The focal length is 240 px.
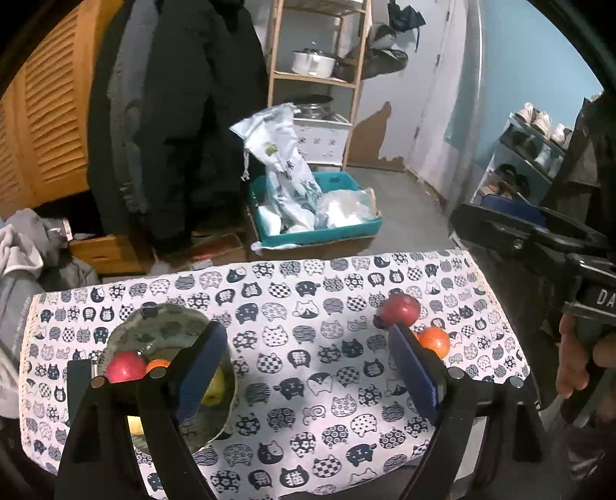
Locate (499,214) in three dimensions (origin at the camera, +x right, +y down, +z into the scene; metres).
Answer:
(0.090, -0.018, 0.084)

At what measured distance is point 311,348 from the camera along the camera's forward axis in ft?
1.18

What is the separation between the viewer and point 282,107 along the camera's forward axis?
55.5 cm

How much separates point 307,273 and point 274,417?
0.27 meters

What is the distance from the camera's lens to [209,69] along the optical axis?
396 millimetres

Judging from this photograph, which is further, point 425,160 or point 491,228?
point 425,160

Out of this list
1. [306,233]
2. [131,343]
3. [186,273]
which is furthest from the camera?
[306,233]

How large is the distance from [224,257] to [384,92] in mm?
1552

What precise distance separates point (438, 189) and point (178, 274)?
1893 millimetres

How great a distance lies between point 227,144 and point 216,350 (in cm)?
56.0

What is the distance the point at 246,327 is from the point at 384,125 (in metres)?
1.76

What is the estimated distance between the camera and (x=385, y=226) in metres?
1.27

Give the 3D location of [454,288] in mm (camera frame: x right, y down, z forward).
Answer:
(368, 92, 508)

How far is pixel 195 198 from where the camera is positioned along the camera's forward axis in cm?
61.6

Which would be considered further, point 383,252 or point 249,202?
point 383,252

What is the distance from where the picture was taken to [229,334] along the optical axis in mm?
350

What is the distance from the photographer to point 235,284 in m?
0.41

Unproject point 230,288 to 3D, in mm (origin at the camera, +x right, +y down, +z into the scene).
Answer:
(-140, 69, 407)

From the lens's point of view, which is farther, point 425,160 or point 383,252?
point 425,160

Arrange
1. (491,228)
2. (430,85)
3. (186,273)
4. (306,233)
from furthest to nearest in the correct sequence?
(430,85), (306,233), (186,273), (491,228)

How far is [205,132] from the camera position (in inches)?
19.61

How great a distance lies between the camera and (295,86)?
0.84 metres

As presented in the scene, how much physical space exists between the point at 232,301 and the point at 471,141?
1.66m
